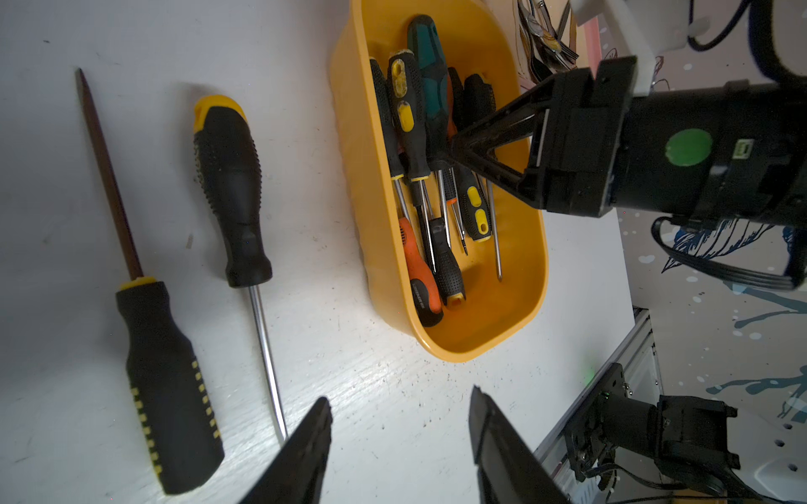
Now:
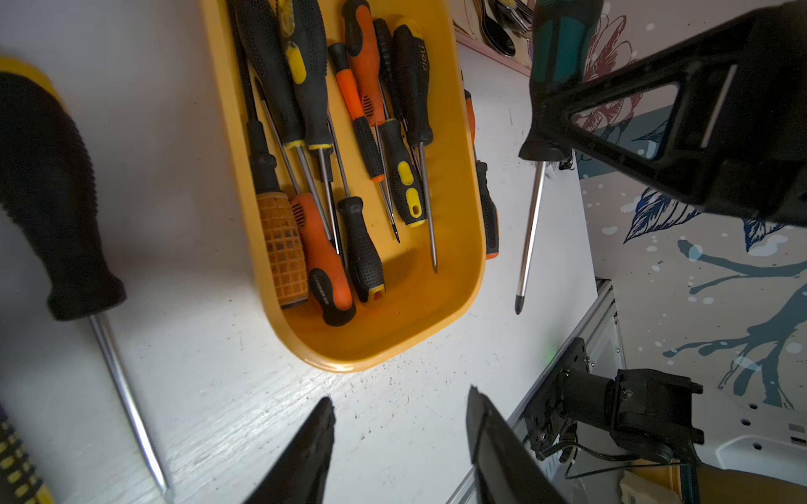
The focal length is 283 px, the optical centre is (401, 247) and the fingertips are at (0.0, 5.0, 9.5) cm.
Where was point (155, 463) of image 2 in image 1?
[280, 414]
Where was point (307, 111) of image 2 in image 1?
[412, 151]
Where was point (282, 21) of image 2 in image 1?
[396, 86]
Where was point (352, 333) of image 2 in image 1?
[443, 332]
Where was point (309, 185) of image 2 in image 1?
[403, 209]
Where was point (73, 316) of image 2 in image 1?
[241, 285]
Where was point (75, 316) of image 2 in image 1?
[242, 285]
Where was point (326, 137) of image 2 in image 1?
[426, 171]
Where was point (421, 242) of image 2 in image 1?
[486, 256]
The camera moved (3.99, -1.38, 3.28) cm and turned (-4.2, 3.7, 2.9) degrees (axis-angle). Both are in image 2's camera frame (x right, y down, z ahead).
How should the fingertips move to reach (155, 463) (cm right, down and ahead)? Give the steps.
Match in image 1: (280, 414)
Lens distortion: small
Without the rotation = (280, 414) rotated by (4.2, -3.7, -2.9) degrees = (271, 398)
Disparity in x = 271 - 155 = 116 px
Pixels from centre = 271 - 401 = -130 px
Depth = (focal length · move right - pixels from centre · move ahead) / disparity = (283 · 3.99 - (-130) · 3.28) / 116 = (1129.17 - (-426.4)) / 116 = 1555.57 / 116 = 13.4 cm
Right of the camera ≈ -11.7 cm
Down from the camera ≈ 9.7 cm
Offset = (right, down, depth) - fingertips = (-11.7, 9.7, 13.4) - (0.0, 5.0, 9.5) = (-11.7, 4.7, 3.9) cm
Would the fingertips close on that exact spot? no
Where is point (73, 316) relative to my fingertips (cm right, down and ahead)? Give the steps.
Match in image 1: (241, 285)
Lens distortion: small
Without the rotation = (241, 285) rotated by (4.2, -3.7, -2.9) degrees = (219, 274)
Disparity in x = 219 - 73 = 146 px
Pixels from centre = 219 - 401 = -182 px
Depth = (focal length · move right - pixels from centre · move ahead) / disparity = (283 · 3.99 - (-182) · 3.28) / 146 = (1129.17 - (-596.96)) / 146 = 1726.13 / 146 = 11.8 cm
Right of the camera ≈ -13.7 cm
Down from the camera ≈ 2.7 cm
Offset = (right, down, depth) - fingertips = (-13.7, 2.7, 11.8) - (0.0, 5.0, 9.5) = (-13.7, -2.3, 2.3) cm
Would the fingertips close on that exact spot? no
